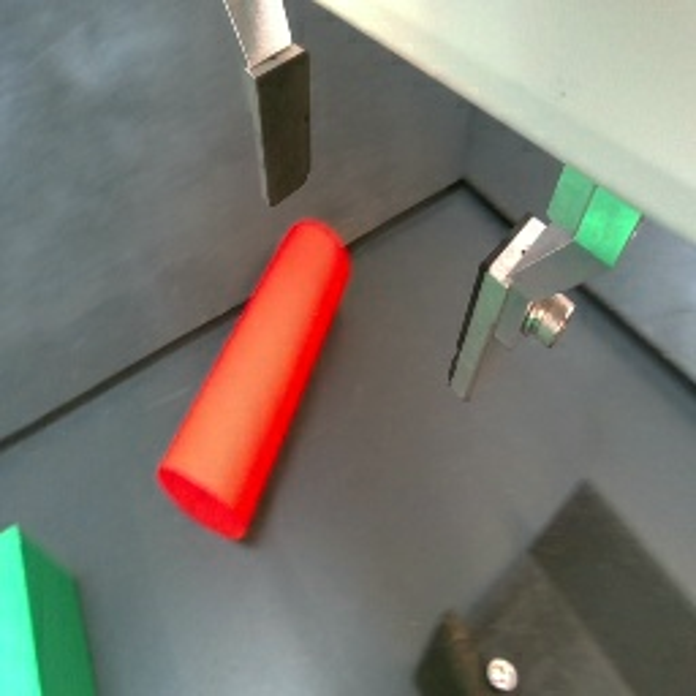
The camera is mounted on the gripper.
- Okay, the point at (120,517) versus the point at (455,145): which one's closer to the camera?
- The point at (120,517)
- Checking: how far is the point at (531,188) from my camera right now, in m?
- 0.340 m
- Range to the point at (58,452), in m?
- 0.259 m
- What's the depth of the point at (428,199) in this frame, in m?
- 0.375 m
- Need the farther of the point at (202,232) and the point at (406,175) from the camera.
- The point at (406,175)
